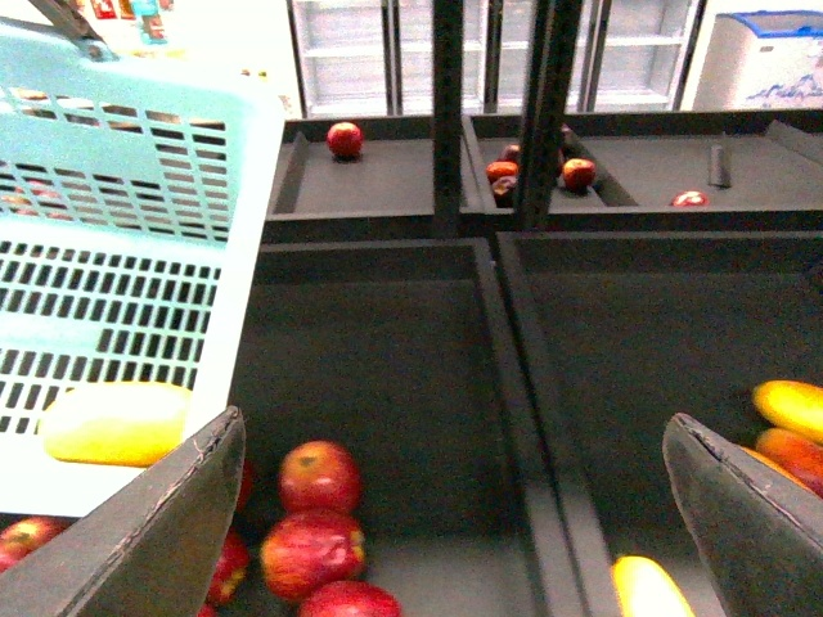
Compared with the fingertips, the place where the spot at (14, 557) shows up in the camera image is lower.
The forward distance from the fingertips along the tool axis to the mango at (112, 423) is 20.0 centimeters.
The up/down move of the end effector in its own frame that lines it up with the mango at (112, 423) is 18.0 centimeters down.
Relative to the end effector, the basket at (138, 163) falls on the left.
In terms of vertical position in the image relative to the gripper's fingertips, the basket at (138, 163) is further up.
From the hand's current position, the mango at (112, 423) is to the left.
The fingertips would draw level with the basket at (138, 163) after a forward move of 32.2 centimeters.
